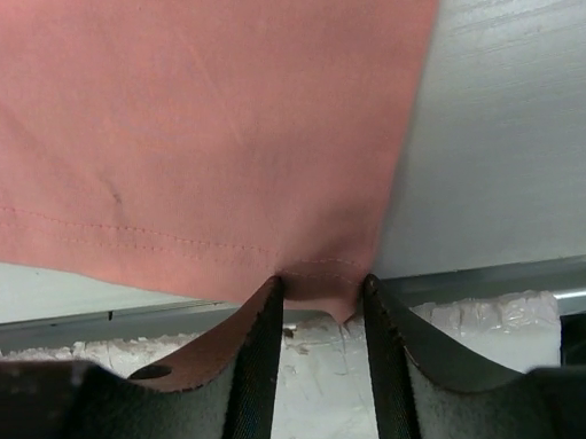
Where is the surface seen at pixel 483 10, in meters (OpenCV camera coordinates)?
(0.041, -0.045, 0.094)

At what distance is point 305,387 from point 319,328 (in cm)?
3.1

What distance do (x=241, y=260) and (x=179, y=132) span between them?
0.04 metres

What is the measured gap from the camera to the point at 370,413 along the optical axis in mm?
173

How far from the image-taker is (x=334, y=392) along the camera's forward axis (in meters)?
0.17

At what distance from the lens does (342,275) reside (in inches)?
5.53

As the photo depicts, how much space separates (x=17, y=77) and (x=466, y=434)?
135mm

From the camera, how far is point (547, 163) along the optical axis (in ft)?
0.36

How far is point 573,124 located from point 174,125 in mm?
102

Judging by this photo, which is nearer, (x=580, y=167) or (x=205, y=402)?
(x=205, y=402)

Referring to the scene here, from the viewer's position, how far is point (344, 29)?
100mm

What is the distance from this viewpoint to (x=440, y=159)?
4.49 inches

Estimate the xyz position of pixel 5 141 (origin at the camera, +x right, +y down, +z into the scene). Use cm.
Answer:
(-8.2, -2.2, 13.4)

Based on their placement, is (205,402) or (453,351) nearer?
(205,402)

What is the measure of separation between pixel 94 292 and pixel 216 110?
0.08 meters

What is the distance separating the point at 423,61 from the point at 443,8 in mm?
12

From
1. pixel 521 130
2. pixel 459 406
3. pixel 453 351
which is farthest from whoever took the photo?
pixel 521 130

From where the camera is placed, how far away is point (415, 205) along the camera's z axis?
12.3cm

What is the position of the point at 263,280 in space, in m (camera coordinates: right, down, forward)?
(-0.009, 0.020, 0.147)

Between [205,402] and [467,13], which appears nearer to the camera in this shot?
[205,402]

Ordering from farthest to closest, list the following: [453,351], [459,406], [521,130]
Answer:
1. [521,130]
2. [453,351]
3. [459,406]

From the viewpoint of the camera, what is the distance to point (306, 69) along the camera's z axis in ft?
0.35

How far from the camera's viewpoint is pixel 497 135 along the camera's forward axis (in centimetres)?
10.8
